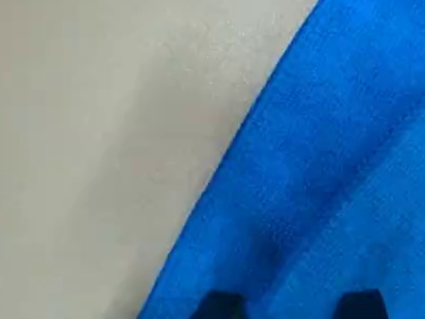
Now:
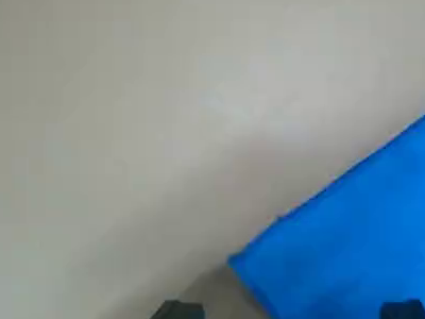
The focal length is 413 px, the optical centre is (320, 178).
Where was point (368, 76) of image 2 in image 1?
[136, 83]
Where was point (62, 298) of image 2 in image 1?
out of view
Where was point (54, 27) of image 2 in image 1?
out of view
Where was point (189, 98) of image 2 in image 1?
out of view
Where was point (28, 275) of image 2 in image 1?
out of view
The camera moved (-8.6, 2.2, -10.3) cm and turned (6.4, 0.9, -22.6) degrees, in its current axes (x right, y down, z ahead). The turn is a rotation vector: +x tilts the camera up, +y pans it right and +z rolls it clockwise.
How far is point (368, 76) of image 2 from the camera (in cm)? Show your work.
Match in image 1: (136, 83)
Lens distortion: small
With the camera's turn undone = (136, 83) rotated by (-6.4, -0.9, 22.6) degrees = (174, 66)
Disparity in x = 174 - 368 = -194 px
Pixels from centre = 174 - 320 = -146 px
Depth = (focal length * move right - pixels from centre * move ahead) / disparity = (413 * (-8.6) - (-146) * (-10.3)) / (-194) = (-3551.8 - 1503.8) / (-194) = -5055.6 / (-194) = 26.1 cm
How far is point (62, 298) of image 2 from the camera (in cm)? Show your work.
Match in image 1: out of view, so can't triangulate
Estimated depth ~ 24.9 cm
